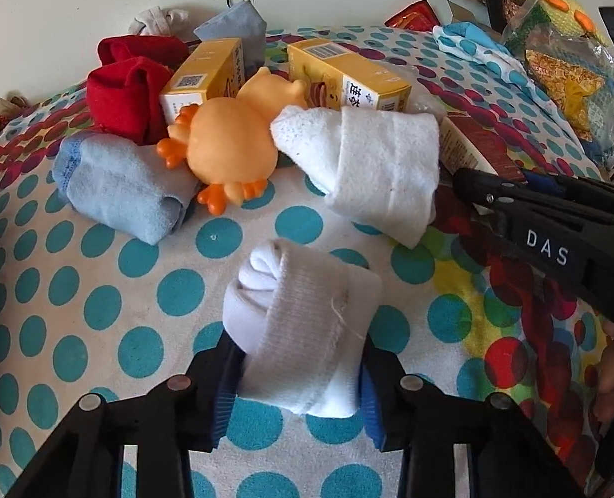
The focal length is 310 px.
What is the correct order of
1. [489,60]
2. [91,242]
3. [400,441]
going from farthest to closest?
[489,60]
[91,242]
[400,441]

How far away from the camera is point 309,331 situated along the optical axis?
0.296 ft

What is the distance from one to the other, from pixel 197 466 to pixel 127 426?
0.054 metres

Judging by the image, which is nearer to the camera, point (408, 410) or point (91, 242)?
point (408, 410)

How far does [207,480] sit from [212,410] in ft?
0.195

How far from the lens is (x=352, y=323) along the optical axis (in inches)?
3.74

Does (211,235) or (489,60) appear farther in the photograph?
(489,60)

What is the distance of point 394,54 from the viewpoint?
284 mm

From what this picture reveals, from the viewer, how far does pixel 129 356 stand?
0.118 m

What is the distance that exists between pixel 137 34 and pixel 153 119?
0.672 feet

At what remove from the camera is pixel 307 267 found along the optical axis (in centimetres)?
9.6

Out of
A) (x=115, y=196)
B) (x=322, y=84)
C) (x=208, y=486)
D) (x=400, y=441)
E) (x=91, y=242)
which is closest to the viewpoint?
(x=400, y=441)

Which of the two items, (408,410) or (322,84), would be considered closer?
(408,410)

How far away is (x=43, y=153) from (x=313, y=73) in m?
0.244

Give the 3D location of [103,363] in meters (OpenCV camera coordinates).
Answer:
(-0.095, 0.055, 0.114)

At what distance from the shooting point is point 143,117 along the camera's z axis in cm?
13.8

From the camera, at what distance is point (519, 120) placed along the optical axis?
0.236m

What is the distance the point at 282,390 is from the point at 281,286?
0.110 ft

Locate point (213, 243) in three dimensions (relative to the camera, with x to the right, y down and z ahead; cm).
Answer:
(-4.7, -0.3, 15.1)

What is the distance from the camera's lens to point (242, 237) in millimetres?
154

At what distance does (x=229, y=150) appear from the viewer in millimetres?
131

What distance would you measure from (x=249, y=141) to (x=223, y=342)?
0.089 metres

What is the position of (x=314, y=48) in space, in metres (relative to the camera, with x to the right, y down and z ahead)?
(0.006, -0.133, 0.173)
